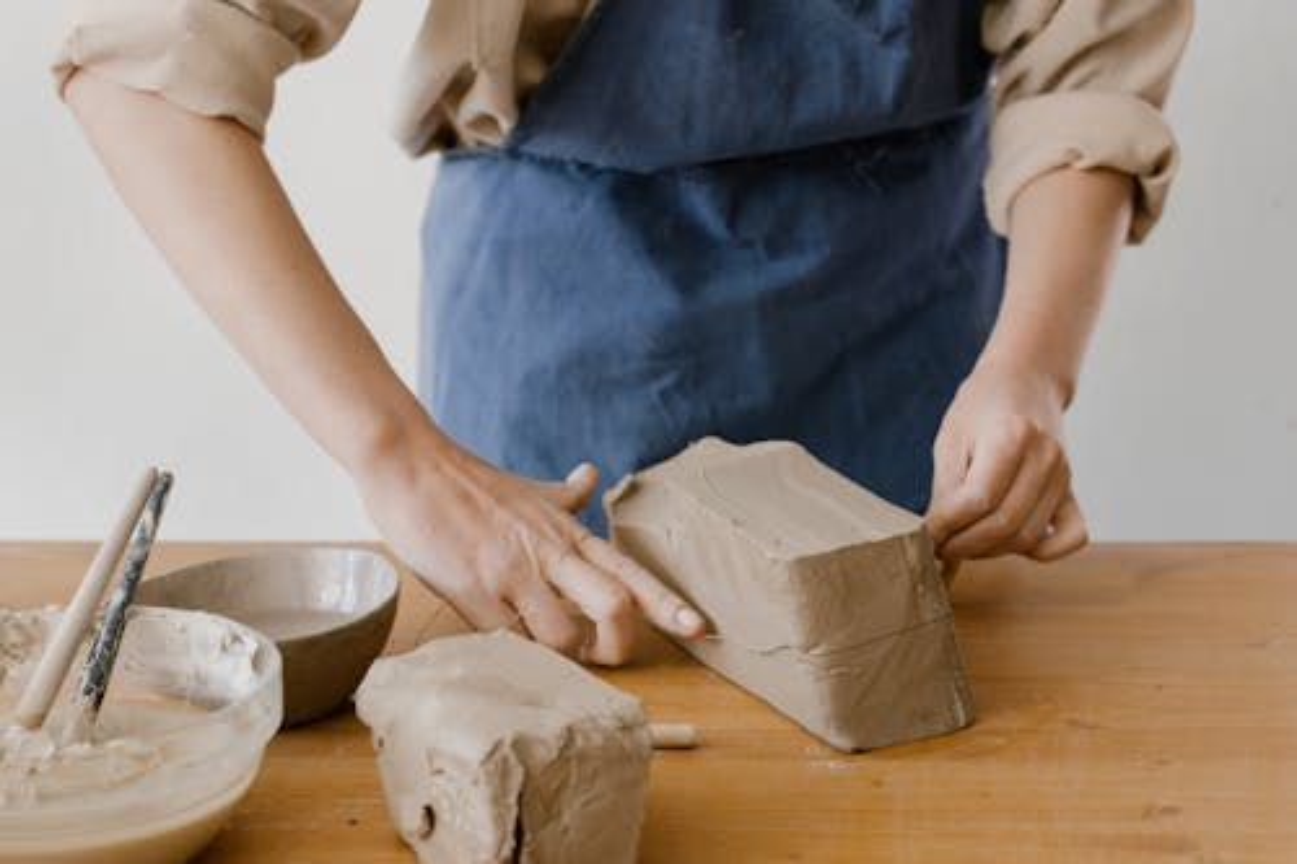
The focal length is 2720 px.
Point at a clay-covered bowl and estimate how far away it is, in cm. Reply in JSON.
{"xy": [299, 613], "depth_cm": 152.6}
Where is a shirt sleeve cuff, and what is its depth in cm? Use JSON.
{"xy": [1082, 149], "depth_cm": 176.7}
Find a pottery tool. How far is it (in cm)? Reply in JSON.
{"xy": [118, 611], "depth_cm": 136.0}
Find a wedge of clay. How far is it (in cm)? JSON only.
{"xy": [802, 590], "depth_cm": 143.1}
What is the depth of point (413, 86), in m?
1.774
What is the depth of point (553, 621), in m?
1.531
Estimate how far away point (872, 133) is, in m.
1.800
